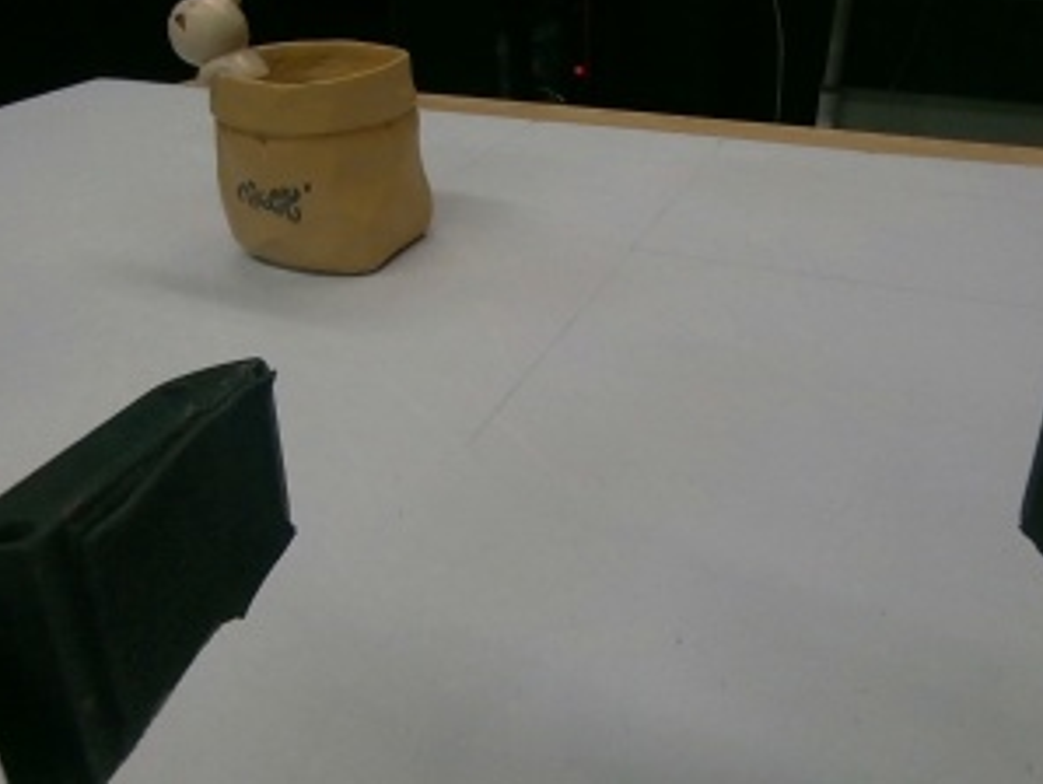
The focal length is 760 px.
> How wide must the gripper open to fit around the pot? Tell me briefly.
78mm, roughly.
